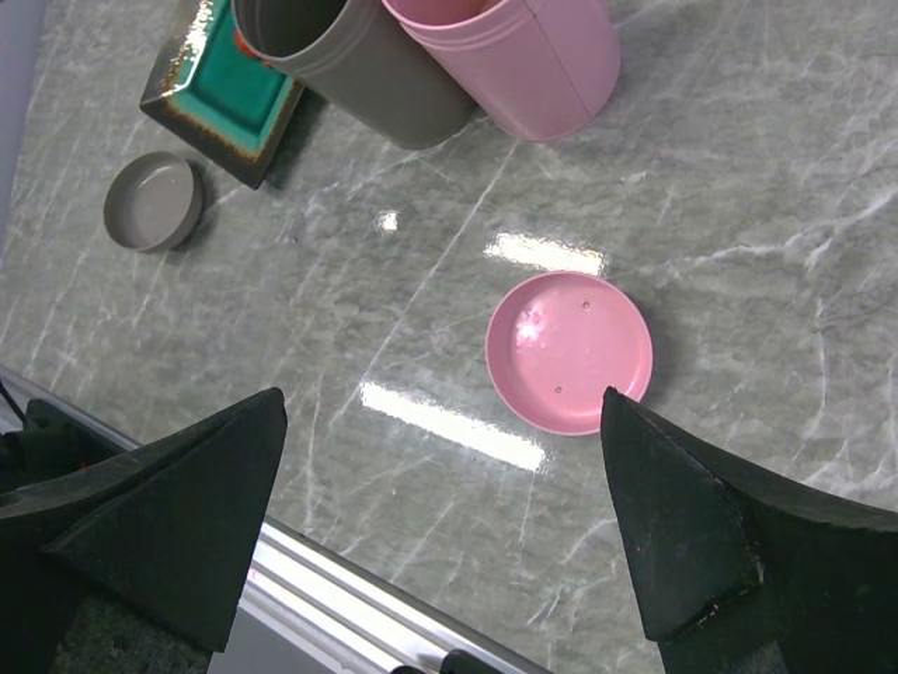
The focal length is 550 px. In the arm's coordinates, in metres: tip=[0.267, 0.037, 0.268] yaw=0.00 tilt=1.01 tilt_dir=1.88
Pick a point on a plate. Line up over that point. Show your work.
Plate: pixel (568, 337)
Going straight down, the gripper lands at: (622, 382)
Gap right in the image ≈ -0.033 m
Gap up in the image ≈ 0.031 m
Image right, in the arm's axes = (cos(yaw), sin(yaw)) = (cos(0.00), sin(0.00)) = (1.000, 0.000)
Image up, in the arm's axes = (-sin(yaw), cos(yaw)) = (0.000, 1.000)
Move = gap right × image right + gap up × image up = -0.033 × (1.000, 0.000) + 0.031 × (0.000, 1.000) = (-0.033, 0.031) m
Goal = tip + move = (0.267, 0.037) + (-0.033, 0.031) = (0.234, 0.068) m
Distance to move = √((-0.033)² + 0.031²) = 0.045 m
Lined up to begin with (within 0.02 m)? 0.045 ≥ 0.02, so no
